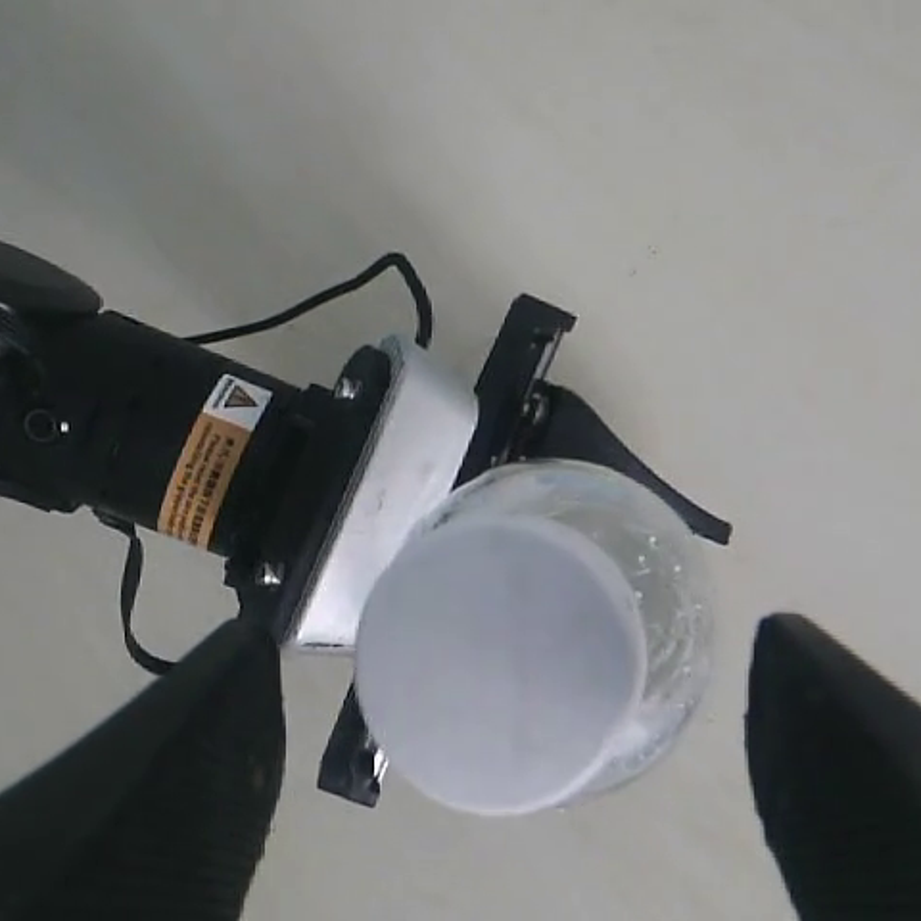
What's the spacing between the jaw tips and the cap at x=501, y=664? Use cm. Format: JSON
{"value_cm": 0.7}

